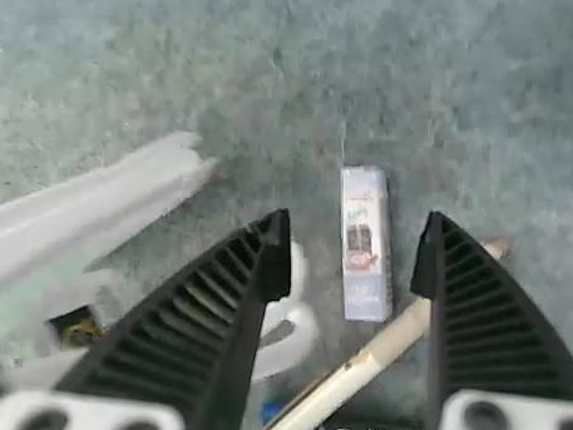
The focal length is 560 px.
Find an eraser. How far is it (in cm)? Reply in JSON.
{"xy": [364, 184], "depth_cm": 23.3}
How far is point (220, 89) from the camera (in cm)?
28.7
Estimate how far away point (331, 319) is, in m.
0.243
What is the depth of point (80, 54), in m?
0.329
